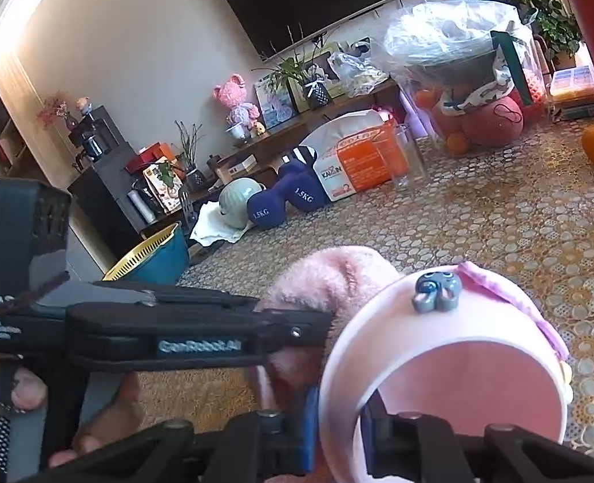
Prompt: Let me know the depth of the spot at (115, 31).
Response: approximately 93.8 in

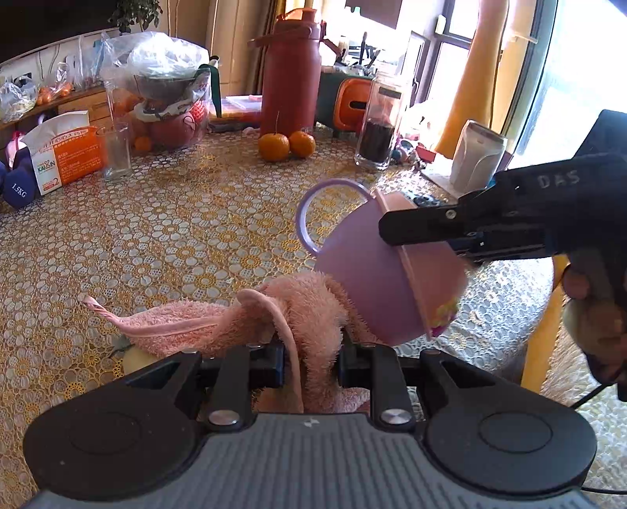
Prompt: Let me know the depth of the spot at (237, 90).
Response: approximately 58.2 in

